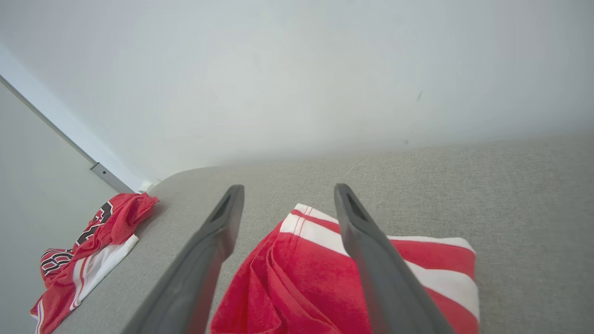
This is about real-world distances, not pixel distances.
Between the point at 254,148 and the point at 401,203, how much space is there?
16.82 inches

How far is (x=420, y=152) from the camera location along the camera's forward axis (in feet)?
0.886

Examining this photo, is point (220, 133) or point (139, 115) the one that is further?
point (139, 115)

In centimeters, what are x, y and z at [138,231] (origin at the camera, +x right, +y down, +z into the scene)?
(-27.2, 11.5, 38.5)

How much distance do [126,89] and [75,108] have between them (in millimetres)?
380

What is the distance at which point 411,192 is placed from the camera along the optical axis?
0.224 metres

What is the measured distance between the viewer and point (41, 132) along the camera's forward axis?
0.773 m

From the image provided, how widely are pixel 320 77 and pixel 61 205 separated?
1049mm

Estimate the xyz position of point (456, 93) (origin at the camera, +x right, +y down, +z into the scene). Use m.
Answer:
(0.237, -0.107, 0.331)

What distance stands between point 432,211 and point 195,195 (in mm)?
354

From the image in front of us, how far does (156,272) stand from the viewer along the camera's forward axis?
0.927 feet

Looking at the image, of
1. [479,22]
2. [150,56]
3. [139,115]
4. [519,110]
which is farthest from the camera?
[139,115]

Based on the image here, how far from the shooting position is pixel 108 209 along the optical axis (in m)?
0.415

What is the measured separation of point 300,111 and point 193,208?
26.2 centimetres

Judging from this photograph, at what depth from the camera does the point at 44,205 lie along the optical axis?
767 millimetres

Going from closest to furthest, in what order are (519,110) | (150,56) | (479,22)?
(479,22) → (519,110) → (150,56)

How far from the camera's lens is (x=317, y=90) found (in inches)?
16.01

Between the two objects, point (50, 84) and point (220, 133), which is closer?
point (220, 133)

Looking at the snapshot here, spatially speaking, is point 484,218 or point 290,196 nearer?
point 484,218

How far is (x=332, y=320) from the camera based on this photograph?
0.457 feet

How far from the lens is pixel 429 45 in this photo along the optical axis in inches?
11.93

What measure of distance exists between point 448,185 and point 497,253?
0.073m

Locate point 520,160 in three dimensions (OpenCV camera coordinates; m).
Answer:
(0.212, -0.004, 0.206)
